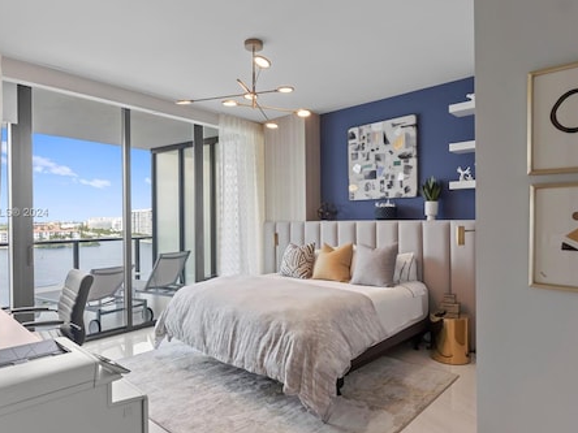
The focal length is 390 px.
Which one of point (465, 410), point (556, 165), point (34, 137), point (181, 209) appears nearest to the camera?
point (556, 165)

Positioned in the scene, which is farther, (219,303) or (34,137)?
(34,137)

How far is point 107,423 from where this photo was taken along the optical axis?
1.07m

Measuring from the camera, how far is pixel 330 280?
387 cm

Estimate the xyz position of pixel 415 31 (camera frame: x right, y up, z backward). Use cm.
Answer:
(94, 136, -285)

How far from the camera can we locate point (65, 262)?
3.97 m

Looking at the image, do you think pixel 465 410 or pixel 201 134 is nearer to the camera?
pixel 465 410

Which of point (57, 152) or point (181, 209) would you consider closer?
point (57, 152)

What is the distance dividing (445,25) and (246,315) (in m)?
2.50

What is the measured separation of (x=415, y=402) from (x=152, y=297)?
326 centimetres

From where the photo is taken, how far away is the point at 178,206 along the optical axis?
4921mm

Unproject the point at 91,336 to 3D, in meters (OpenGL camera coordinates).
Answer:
(-1.97, -1.20, -3.98)

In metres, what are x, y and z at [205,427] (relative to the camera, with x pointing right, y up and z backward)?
(-0.49, -1.25, -2.34)

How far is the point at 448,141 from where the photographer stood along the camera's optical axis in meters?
4.03

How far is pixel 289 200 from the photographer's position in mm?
5132

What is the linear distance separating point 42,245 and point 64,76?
1564 mm

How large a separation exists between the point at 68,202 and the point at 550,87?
4.00 m

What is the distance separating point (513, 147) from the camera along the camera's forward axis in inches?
68.3

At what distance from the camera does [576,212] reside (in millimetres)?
1578

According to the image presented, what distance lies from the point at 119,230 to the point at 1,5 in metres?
2.30

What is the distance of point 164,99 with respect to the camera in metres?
4.37

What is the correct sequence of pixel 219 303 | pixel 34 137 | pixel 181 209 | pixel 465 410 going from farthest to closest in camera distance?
1. pixel 181 209
2. pixel 34 137
3. pixel 219 303
4. pixel 465 410

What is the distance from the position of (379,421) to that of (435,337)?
136 centimetres
